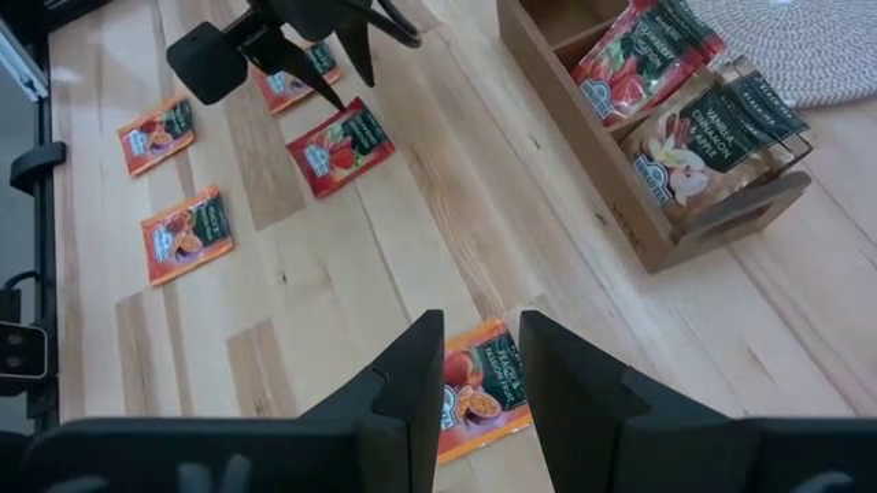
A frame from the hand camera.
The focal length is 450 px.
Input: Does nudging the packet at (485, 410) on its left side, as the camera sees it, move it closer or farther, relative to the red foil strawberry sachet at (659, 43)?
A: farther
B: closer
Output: B: closer
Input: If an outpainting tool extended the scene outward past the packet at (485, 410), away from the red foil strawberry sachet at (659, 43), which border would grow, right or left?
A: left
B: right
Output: A: left
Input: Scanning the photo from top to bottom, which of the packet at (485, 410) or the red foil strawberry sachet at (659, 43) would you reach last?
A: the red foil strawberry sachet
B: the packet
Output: B: the packet
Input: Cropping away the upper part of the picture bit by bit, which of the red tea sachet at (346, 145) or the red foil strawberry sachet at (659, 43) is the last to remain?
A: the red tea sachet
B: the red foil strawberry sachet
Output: A: the red tea sachet
